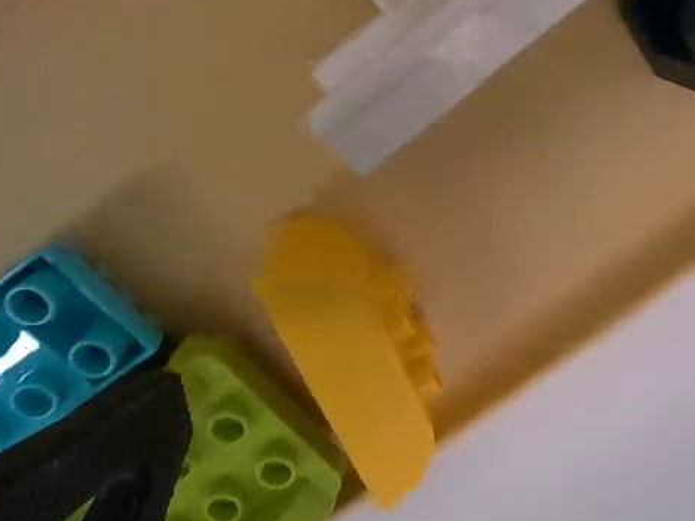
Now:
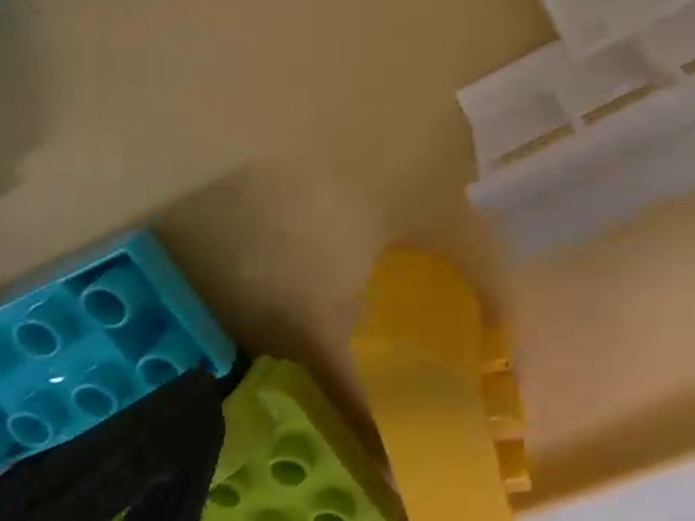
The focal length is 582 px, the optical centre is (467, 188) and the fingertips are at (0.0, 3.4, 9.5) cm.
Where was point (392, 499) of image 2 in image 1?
[337, 452]
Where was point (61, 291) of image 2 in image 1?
out of view
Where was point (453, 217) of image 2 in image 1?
[328, 178]
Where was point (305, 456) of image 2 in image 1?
[240, 412]
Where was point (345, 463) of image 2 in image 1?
[282, 419]
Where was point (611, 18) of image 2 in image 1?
out of view
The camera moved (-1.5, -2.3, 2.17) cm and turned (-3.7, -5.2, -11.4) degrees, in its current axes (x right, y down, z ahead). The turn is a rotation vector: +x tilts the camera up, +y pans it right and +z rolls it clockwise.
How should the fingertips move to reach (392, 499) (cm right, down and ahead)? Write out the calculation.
In image 1: (337, 452)
Lens distortion: small
Corrected for the turn = (337, 452) rotated by (3.7, 5.2, 11.4) degrees = (350, 379)
Disparity in y = 379 - 499 = -120 px
Pixels from centre = 379 - 188 = 191 px
Depth = (focal length * move down - pixels from centre * move ahead) / disparity = (582 * (-2.3) - 191 * 2.17) / (-120) = (-1338.6 - 414.47) / (-120) = -1753.07 / (-120) = 14.6 cm
Right of the camera = (x - centre x) * depth / focal length = (392 - 467) * 14.6 / 582 = -1.9 cm
Down from the camera = (y - centre y) * depth / focal length = (499 - 188) * 14.6 / 582 = 7.8 cm
Offset = (right, down, depth) - fingertips = (-1.9, 7.8, 14.6) - (0.0, 3.4, 9.5) = (-1.9, 4.4, 5.1) cm
Is that point where the fingertips would close? no
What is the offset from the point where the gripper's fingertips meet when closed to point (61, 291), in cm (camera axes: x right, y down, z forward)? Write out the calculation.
In image 1: out of view, so can't triangulate
Depth ≈ 11.1 cm
Right of the camera = (x - centre x) * depth / focal length = (61 - 467) * 11.1 / 582 = -7.7 cm
Down from the camera = (y - centre y) * depth / focal length = (291 - 188) * 11.1 / 582 = 2.0 cm
Offset = (right, down, depth) - fingertips = (-7.7, 2.0, 11.1) - (0.0, 3.4, 9.5) = (-7.7, -1.4, 1.6) cm
Is that point where the fingertips would close? no
